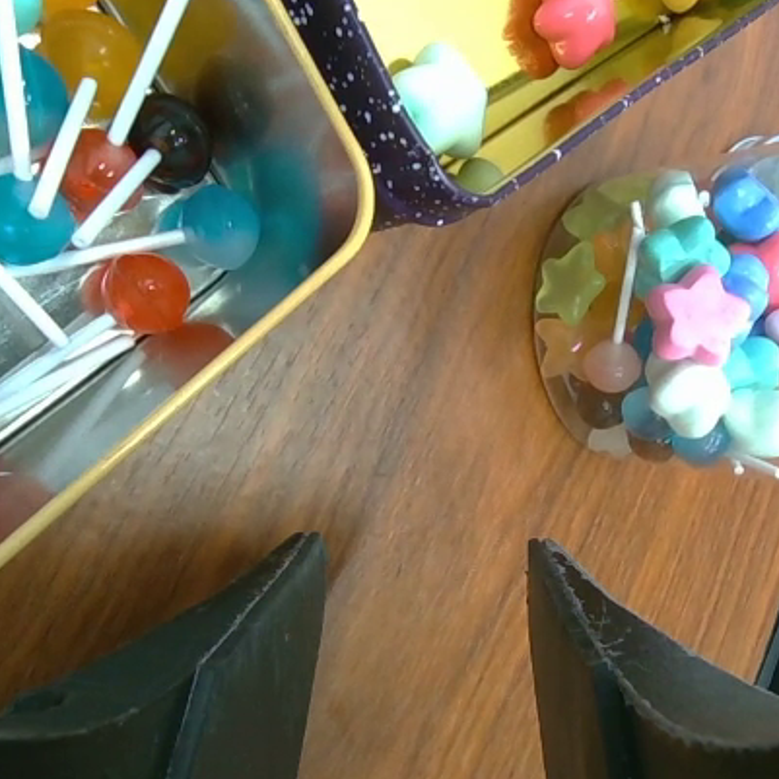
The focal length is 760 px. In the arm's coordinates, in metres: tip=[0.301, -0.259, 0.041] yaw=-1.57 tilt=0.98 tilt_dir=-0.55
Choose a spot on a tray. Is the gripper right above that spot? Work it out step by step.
Tray: pixel (296, 160)
Where the gripper would land: (343, 527)
Error right in the image ≈ -0.030 m
Error up in the image ≈ 0.068 m
Image right, in the arm's axes = (cos(yaw), sin(yaw)) = (cos(-1.57), sin(-1.57)) = (0.001, -1.000)
Image up, in the arm's axes = (-sin(yaw), cos(yaw)) = (1.000, 0.001)
Move = error right * image right + error up * image up = -0.030 * (0.001, -1.000) + 0.068 * (1.000, 0.001) = (0.068, 0.030) m
Goal = tip + move = (0.301, -0.259) + (0.068, 0.030) = (0.369, -0.229) m
Distance to move = sqrt(0.068^2 + 0.030^2) = 0.074 m
Lined up (within 0.02 m)? 0.074 >= 0.02, so no
